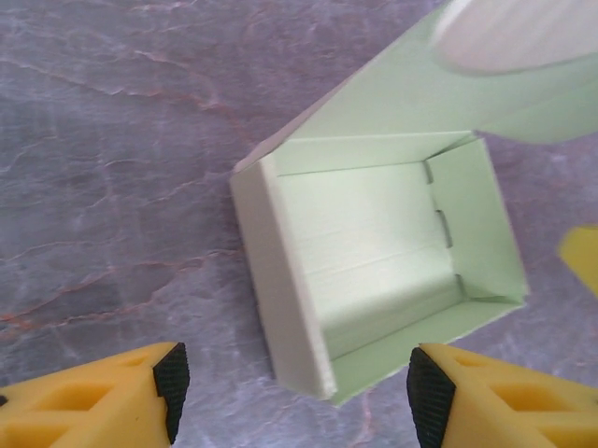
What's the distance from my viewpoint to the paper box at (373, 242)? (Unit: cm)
21.5

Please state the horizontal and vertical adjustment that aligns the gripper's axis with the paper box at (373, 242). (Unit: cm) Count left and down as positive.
-4.3, 3.1

